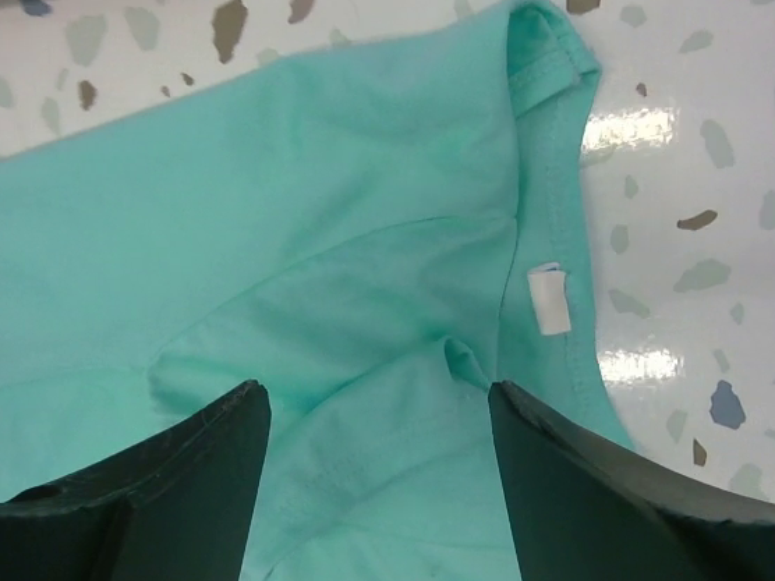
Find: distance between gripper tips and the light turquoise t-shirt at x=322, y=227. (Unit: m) 0.109 m
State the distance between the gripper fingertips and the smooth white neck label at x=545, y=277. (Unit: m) 0.109 m
